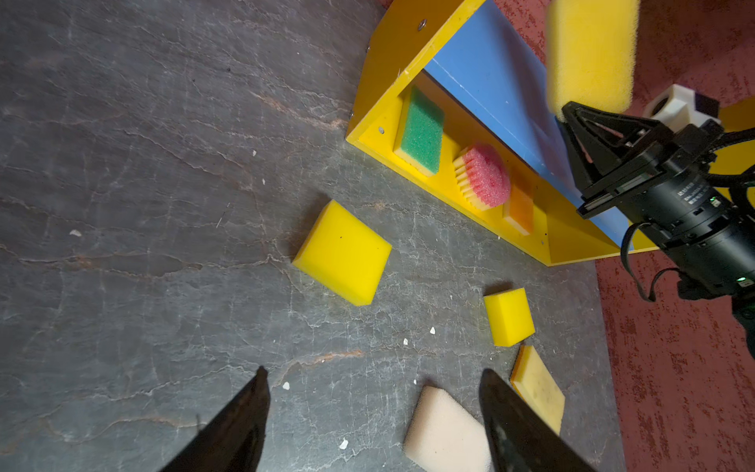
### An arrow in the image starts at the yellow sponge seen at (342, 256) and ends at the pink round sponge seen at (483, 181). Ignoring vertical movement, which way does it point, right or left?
right

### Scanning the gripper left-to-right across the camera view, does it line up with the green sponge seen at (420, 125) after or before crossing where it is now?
after

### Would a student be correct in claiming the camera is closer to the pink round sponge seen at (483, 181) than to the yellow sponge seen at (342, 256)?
no

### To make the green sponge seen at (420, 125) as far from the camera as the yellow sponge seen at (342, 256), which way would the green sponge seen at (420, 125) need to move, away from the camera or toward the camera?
toward the camera

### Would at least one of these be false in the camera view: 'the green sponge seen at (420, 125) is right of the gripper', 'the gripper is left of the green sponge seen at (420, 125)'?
no

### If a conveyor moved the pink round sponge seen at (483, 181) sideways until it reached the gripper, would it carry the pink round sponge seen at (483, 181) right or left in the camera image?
left

